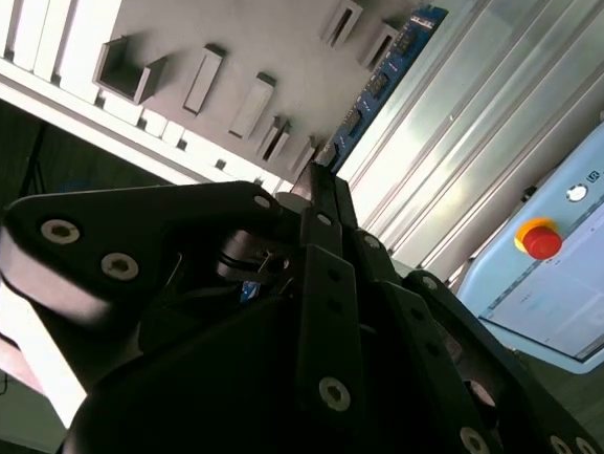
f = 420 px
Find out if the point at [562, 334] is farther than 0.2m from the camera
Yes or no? Yes
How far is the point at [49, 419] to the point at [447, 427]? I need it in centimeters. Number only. 222.0
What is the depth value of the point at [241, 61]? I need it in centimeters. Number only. 33.8
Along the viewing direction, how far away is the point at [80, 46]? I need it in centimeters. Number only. 33.9
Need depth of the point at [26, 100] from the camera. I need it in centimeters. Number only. 36.1
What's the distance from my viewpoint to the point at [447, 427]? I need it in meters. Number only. 0.070
